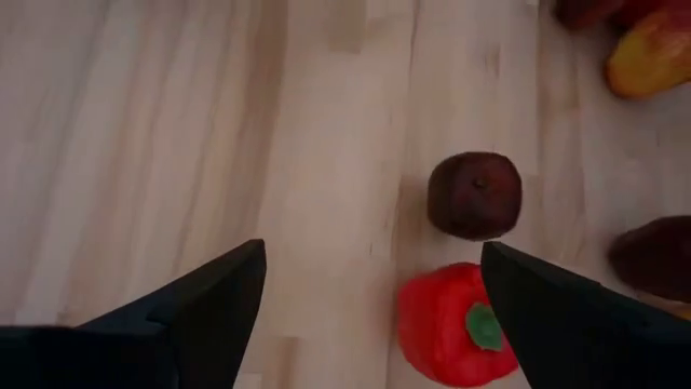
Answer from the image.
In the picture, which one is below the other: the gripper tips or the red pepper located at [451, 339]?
The red pepper located at [451, 339].

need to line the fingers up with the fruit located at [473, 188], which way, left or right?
Right.

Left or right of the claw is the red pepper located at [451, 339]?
Right.

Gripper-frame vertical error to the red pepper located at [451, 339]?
Down 9.3 cm.

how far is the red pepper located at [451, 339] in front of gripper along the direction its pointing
6.8 cm.

